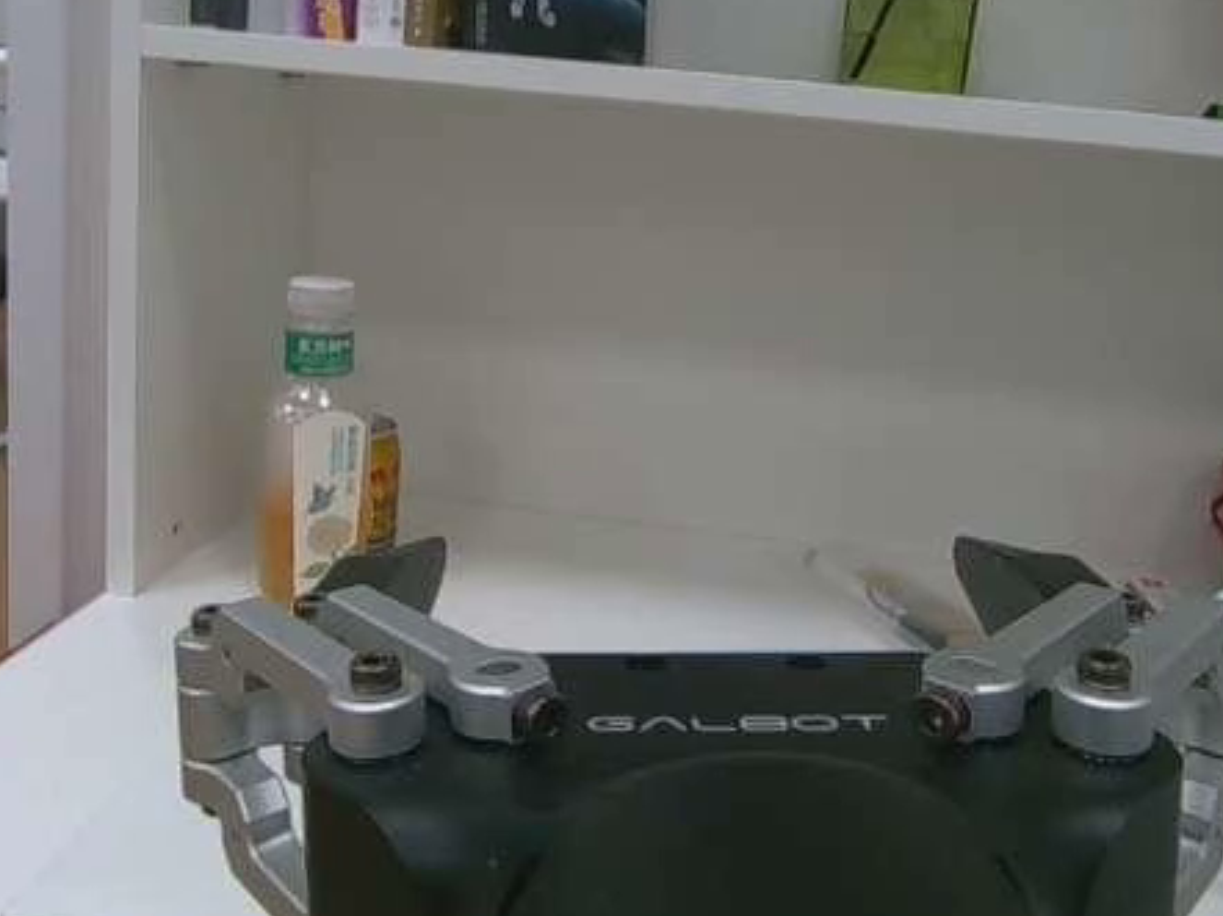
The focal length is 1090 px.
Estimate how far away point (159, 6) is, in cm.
60.5
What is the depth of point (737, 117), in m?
0.652
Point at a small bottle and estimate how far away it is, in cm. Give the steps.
Location: (922, 45)
Edge pixels: (848, 2), (974, 19)
Apparent span = sqrt((974 - 848)**2 + (19 - 2)**2) = 127 px
True span ~ 8.4 cm
Depth = focal length * true span / apparent span = 1090 * 8.4 / 127 = 72.1 cm
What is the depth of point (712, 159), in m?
0.796
